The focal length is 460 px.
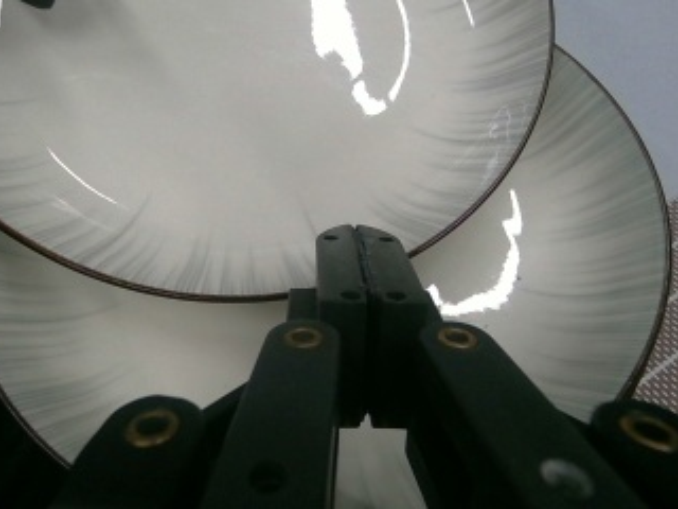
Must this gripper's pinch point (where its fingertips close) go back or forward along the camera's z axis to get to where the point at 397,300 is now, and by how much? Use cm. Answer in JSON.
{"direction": "back", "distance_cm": 3.4}

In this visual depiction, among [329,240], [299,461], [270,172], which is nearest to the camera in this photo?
[299,461]

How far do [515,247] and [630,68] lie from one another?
0.438 feet

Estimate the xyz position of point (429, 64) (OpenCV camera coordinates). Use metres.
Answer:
(0.032, -0.068, 0.166)

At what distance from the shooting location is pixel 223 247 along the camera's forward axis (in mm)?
137

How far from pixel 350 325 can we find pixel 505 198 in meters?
0.081

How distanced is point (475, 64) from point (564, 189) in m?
0.057

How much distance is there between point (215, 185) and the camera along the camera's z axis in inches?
5.95

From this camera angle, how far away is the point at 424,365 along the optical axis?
0.068 m

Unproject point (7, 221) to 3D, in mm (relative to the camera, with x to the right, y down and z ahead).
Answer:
(-80, -8, 107)

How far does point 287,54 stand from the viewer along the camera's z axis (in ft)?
0.563

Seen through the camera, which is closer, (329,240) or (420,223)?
(329,240)

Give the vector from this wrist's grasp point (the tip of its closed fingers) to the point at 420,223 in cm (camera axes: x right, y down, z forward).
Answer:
(2.0, -1.5, 2.3)

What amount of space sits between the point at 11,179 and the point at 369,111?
114mm

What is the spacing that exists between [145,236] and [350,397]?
0.085 m

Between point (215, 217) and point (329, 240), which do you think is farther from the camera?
point (215, 217)

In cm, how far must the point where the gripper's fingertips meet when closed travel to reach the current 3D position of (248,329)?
3.3

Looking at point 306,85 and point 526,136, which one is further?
point 306,85

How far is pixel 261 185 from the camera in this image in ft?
0.500

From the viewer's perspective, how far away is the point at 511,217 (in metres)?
0.134

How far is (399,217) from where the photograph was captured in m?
0.141

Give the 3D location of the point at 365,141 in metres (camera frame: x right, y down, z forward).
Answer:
(0.009, -0.040, 0.163)

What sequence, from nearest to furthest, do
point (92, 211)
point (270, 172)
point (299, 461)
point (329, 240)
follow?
point (299, 461), point (329, 240), point (92, 211), point (270, 172)

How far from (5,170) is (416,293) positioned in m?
0.114

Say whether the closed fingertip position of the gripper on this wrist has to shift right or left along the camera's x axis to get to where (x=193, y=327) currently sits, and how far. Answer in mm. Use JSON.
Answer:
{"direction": "left", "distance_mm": 43}

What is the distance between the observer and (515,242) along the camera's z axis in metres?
0.129

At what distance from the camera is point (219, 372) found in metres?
0.116
